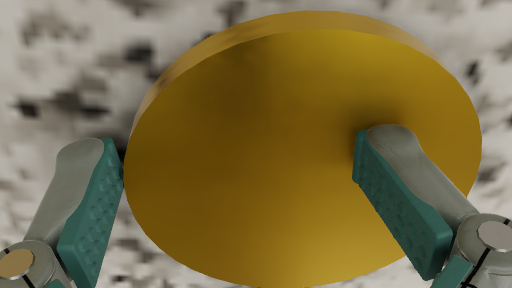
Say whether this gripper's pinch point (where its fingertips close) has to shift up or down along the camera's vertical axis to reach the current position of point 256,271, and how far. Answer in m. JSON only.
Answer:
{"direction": "down", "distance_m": 0.038}

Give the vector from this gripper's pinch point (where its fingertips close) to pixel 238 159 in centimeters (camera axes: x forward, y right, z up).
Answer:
(-0.1, -0.2, -0.1)

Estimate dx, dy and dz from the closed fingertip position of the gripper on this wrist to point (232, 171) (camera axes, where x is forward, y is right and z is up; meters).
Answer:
(0.001, -0.004, -0.005)

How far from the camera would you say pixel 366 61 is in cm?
10.2

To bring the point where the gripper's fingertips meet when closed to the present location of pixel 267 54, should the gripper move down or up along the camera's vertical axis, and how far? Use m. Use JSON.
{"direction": "up", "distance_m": 0.021}

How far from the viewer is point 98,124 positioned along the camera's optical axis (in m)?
0.120

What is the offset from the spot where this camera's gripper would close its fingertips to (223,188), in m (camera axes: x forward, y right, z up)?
(0.005, -0.007, -0.009)

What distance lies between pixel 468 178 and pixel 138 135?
3.44 inches

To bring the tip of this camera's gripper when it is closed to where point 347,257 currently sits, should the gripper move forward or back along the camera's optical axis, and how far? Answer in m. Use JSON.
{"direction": "forward", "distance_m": 0.028}

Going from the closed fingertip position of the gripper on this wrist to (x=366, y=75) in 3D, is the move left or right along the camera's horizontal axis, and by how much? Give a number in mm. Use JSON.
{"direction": "right", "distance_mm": 26}

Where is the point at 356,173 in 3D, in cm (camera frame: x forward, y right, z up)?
(11.7, 2.5, -0.7)

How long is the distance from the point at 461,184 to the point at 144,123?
86 mm

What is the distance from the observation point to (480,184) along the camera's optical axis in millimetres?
142

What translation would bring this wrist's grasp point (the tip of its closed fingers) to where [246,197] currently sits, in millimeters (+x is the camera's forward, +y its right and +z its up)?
(8, -1, -12)

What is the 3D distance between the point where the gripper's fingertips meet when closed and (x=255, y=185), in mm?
10

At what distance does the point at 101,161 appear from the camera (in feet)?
0.362

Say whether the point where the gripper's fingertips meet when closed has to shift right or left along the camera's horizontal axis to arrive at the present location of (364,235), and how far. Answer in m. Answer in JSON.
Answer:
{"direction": "right", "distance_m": 0.034}

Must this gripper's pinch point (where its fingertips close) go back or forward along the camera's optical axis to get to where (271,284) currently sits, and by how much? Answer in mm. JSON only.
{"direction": "forward", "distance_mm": 35}

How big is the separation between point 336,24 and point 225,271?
0.284 ft

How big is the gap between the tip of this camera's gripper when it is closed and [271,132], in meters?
0.010
